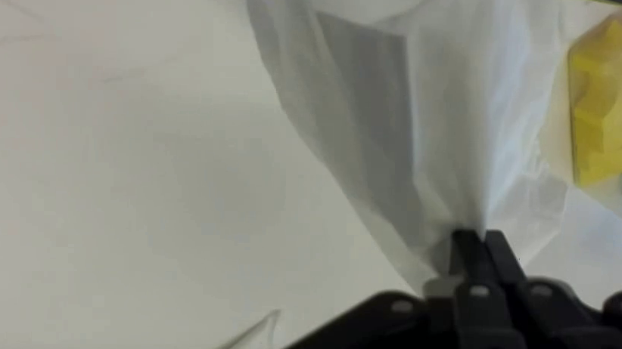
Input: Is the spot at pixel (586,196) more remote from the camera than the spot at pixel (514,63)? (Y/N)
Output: Y
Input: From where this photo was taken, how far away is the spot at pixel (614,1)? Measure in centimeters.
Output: around 27.5 cm
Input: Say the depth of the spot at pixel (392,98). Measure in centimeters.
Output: around 15.7 cm
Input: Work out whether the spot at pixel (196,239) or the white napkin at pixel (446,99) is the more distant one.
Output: the spot at pixel (196,239)
